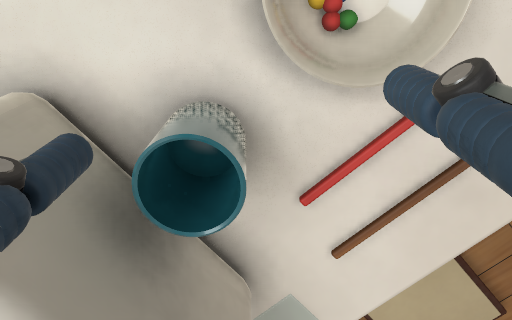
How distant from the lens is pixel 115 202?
1.084 ft

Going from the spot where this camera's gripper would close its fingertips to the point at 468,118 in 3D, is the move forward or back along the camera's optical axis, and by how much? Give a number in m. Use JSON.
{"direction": "back", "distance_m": 0.074}

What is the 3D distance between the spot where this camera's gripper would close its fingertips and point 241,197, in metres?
0.125

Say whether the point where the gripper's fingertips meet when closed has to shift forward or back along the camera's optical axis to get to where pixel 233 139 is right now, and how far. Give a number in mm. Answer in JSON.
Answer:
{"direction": "forward", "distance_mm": 140}

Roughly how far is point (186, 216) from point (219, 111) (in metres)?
0.090

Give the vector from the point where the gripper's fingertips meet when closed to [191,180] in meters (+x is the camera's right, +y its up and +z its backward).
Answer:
(-0.058, -0.001, -0.210)

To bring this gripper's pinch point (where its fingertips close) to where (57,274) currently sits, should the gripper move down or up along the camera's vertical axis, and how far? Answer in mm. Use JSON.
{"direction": "down", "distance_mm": 49}

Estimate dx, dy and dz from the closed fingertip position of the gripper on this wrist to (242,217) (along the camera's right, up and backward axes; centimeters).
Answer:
(-1.2, -4.0, -24.6)

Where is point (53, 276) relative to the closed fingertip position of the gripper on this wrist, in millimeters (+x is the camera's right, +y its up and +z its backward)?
(-115, -49, -71)

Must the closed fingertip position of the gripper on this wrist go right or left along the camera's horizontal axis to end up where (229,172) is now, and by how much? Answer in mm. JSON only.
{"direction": "left", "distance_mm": 23}

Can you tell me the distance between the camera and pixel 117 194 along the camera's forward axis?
0.340 m

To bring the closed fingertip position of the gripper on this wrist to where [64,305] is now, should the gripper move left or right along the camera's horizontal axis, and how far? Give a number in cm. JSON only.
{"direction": "left", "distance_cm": 10.6}

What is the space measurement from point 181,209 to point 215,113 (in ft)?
0.267

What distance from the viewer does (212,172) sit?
0.387m

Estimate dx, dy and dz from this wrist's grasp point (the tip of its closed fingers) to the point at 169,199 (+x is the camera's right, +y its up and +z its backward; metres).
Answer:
(-0.068, -0.014, -0.165)

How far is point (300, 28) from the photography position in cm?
32.7

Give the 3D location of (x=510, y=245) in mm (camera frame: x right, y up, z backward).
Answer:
(786, -264, -1275)

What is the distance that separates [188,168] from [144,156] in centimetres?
10.8

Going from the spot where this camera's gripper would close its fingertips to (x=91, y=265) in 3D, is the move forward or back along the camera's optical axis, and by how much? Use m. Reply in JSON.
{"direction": "forward", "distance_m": 0.100}

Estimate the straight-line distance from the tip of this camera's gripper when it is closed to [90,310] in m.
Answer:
0.142
